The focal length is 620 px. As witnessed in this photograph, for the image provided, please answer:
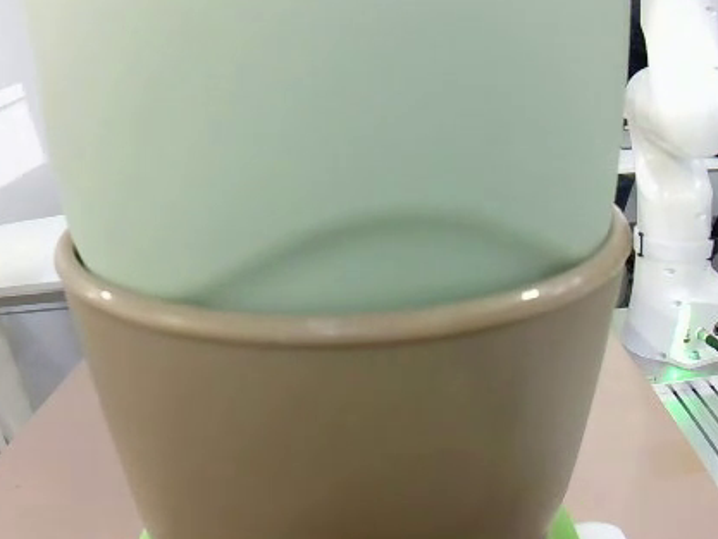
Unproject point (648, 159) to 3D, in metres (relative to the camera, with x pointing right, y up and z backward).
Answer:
(0.391, 0.149, -0.772)

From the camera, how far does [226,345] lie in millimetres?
61

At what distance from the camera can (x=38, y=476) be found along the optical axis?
46.7 centimetres

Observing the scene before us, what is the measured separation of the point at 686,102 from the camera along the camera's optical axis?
2.154 feet

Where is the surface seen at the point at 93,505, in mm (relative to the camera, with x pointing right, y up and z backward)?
(-203, -183, -430)

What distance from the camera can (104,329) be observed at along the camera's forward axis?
0.216 feet

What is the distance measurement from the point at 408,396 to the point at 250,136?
0.101 ft

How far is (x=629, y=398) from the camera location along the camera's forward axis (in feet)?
1.667

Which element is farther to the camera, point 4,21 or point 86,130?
point 4,21

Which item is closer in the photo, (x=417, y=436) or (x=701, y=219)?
(x=417, y=436)

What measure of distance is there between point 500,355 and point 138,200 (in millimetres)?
40

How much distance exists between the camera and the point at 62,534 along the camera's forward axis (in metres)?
0.397

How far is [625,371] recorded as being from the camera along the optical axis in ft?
1.800

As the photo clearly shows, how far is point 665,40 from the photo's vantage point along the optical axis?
67.6 cm

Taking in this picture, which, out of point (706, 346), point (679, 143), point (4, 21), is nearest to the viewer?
point (679, 143)

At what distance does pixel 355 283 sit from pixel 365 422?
16mm

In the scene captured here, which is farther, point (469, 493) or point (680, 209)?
point (680, 209)

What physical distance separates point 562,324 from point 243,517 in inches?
1.72

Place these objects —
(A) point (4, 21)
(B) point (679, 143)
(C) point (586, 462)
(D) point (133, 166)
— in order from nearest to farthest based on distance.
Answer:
(D) point (133, 166) → (C) point (586, 462) → (B) point (679, 143) → (A) point (4, 21)

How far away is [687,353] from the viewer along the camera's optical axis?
0.790 m

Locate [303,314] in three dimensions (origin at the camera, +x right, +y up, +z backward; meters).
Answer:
(-0.006, -0.005, -0.063)

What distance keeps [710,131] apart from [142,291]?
751 mm

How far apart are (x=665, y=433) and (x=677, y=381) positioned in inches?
14.76
